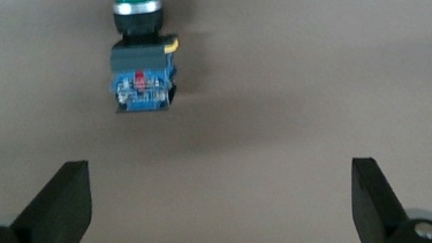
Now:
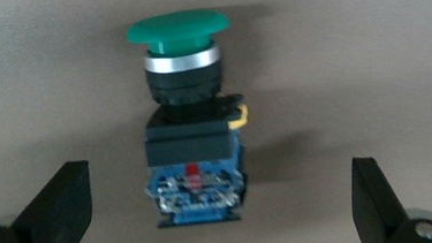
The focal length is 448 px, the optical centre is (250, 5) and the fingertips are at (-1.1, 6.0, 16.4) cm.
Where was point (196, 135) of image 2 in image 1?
[143, 55]
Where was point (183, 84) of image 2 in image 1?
[136, 22]
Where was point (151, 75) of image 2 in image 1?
[116, 15]
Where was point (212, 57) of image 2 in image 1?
[156, 6]
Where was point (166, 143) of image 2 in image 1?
[124, 59]
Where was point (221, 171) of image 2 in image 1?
[158, 78]
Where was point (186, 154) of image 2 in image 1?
[136, 66]
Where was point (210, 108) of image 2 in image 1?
[153, 39]
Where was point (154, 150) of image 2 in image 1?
[116, 62]
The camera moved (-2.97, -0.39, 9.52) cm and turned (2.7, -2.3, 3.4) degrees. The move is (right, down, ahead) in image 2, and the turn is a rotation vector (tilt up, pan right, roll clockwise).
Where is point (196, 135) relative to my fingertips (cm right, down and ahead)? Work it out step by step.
Match in image 1: (143, 55)
Lens distortion: small
Corrected for the turn = (143, 55) rotated by (-2.7, 2.3, -3.4) degrees = (165, 82)
Parallax in y = 82 - 135 = -53 px
Pixels from centre = 82 - 5 = 77 px
Depth = (focal length · move down - pixels from centre · move ahead) / parallax = (448 · (-0.39) - 77 · 9.52) / (-53) = (-174.72 - 733.04) / (-53) = -907.76 / (-53) = 17.1 cm
Right of the camera = (x - centre x) · depth / focal length = (196 - 250) · 17.1 / 448 = -2.1 cm
Down from the camera = (y - centre y) · depth / focal length = (135 - 5) · 17.1 / 448 = 5.0 cm
Offset = (right, down, depth) - fingertips = (-2.1, 5.0, 17.1) - (-1.1, 6.0, 16.4) = (-1.0, -1.0, 0.7) cm
If I closed now, would that point be between the fingertips? maybe
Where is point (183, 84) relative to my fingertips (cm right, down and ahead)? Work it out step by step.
Match in image 1: (136, 22)
Lens distortion: small
Corrected for the turn = (136, 22) rotated by (-2.7, 2.3, -3.4) degrees = (156, 49)
Parallax in y = 49 - 84 = -35 px
Pixels from centre = 49 - 5 = 44 px
Depth = (focal length · move down - pixels from centre · move ahead) / parallax = (448 · (-0.39) - 44 · 9.52) / (-35) = (-174.72 - 418.88) / (-35) = -593.6 / (-35) = 17.0 cm
Right of the camera = (x - centre x) · depth / focal length = (183 - 250) · 17.0 / 448 = -2.5 cm
Down from the camera = (y - centre y) · depth / focal length = (84 - 5) · 17.0 / 448 = 3.0 cm
Offset = (right, down, depth) - fingertips = (-2.5, 3.0, 17.0) - (-1.1, 6.0, 16.4) = (-1.4, -3.0, 0.6) cm
If I closed now, would that point be between the fingertips? no
